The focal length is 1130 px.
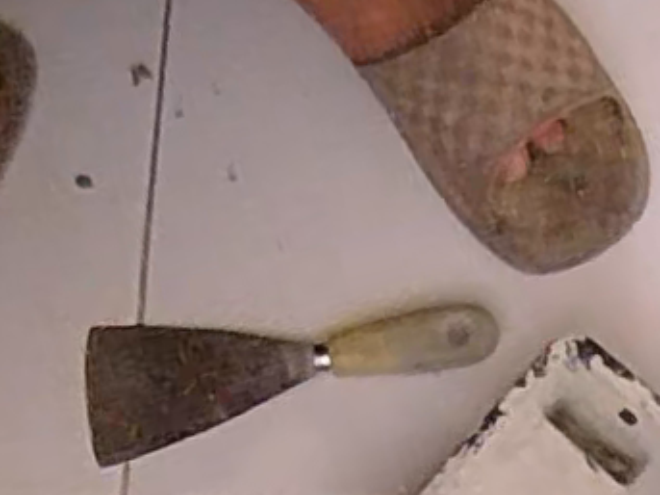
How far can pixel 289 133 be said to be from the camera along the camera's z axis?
0.615m

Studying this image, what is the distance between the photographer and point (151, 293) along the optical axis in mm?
592

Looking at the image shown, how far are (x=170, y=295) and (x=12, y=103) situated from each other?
13.8 cm

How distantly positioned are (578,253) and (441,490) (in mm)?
150

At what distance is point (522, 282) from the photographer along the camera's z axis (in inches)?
22.52

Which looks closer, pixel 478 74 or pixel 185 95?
pixel 478 74

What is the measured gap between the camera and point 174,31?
64.3cm

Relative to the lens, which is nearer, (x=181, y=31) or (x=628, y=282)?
(x=628, y=282)

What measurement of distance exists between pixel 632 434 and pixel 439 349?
101 mm

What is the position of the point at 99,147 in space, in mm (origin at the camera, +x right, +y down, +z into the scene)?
(-123, -54, 621)

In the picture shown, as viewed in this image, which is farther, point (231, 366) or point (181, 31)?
point (181, 31)

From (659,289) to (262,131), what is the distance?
0.228 m

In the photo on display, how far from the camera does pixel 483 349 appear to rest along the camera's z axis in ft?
1.809

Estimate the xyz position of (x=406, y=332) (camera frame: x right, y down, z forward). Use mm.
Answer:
(38, 41, 549)

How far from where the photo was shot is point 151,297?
0.592 meters

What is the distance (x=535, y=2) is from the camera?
0.569 metres

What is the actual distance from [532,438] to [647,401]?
0.186 ft

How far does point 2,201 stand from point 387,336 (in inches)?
8.64

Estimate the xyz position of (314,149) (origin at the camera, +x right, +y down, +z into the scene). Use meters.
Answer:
(-0.008, -0.053, 0.610)

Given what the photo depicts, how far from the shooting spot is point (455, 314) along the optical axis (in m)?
0.550

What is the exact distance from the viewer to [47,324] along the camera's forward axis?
1.941 ft
